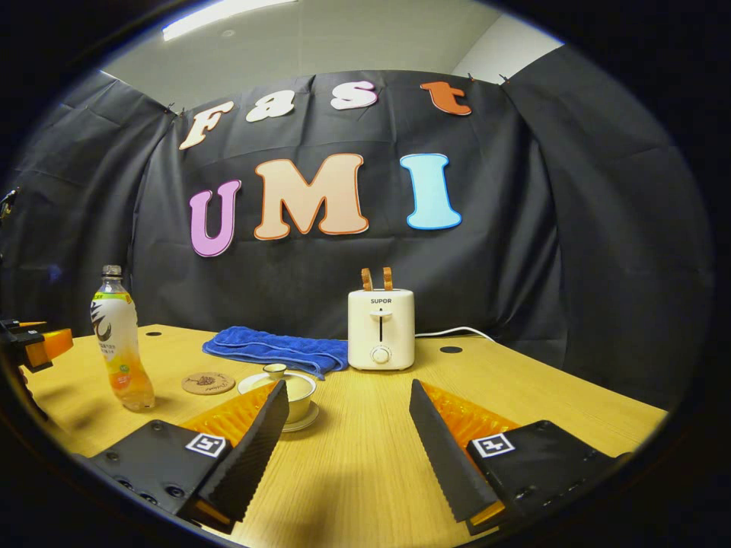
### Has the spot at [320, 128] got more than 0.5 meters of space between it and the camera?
yes

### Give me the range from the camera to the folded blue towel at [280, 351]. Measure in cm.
about 48.6 centimeters

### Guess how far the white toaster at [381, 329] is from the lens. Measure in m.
about 0.452 meters

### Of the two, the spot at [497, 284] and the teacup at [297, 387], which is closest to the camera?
the teacup at [297, 387]

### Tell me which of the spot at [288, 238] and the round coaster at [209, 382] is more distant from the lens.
the spot at [288, 238]

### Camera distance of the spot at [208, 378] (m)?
about 0.336 meters

